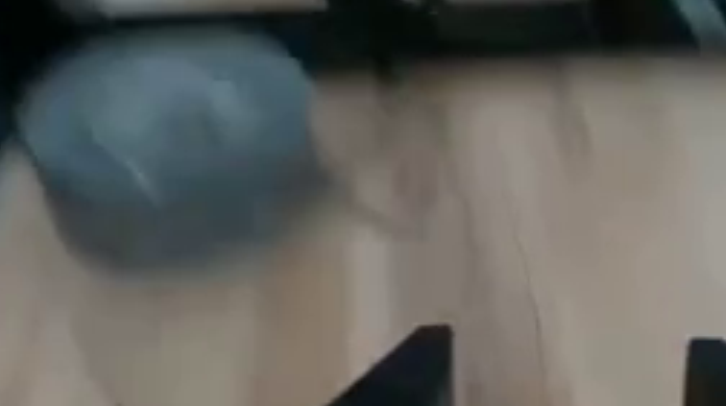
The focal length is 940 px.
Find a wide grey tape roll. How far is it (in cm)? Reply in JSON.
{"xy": [168, 119], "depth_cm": 47.4}
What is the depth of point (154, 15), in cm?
58.1
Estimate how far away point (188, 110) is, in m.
0.479
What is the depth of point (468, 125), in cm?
52.4
